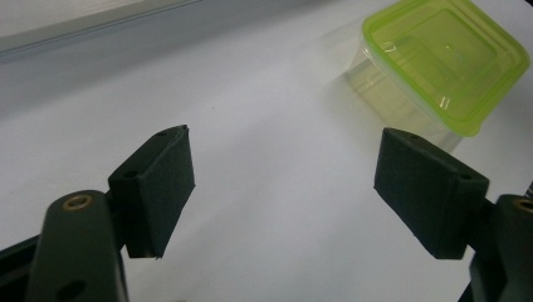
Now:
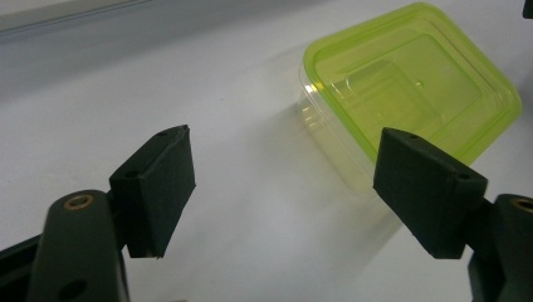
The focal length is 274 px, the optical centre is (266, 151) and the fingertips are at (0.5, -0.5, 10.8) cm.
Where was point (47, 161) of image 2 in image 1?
[47, 172]
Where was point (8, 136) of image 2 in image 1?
[10, 150]
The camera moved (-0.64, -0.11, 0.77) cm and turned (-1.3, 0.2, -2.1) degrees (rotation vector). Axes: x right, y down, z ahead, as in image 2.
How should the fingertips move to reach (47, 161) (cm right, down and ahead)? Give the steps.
Same point in image 1: (47, 172)
Lens distortion: small
Corrected for the turn = (47, 172) rotated by (1.3, -0.2, 2.1) degrees = (45, 158)
Shift in y = 158 - 161 = -3 px, too small to triangulate
Estimated depth ≈ 14.5 cm
Right of the camera ≈ -11.8 cm
Down from the camera ≈ 0.6 cm
Offset = (right, down, depth) - fingertips = (-11.8, 0.6, 14.5) - (0.5, -0.5, 10.8) = (-12.3, 1.1, 3.7) cm
Would the fingertips close on that exact spot? no
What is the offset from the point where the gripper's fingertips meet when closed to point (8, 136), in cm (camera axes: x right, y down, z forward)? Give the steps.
Same point in image 1: (10, 150)
Lens distortion: small
Corrected for the turn = (10, 150) rotated by (1.3, -0.2, 2.1) degrees = (8, 134)
Shift in y = 134 - 136 = -2 px, too small to triangulate
Estimated depth ≈ 14.5 cm
Right of the camera = (x - centre x) × depth / focal length = (8 - 266) × 14.5 / 274 = -13.7 cm
Down from the camera = (y - centre y) × depth / focal length = (136 - 151) × 14.5 / 274 = -0.8 cm
Offset = (right, down, depth) - fingertips = (-13.7, -0.8, 14.5) - (0.5, -0.5, 10.8) = (-14.2, -0.3, 3.7) cm
Would the fingertips close on that exact spot? no
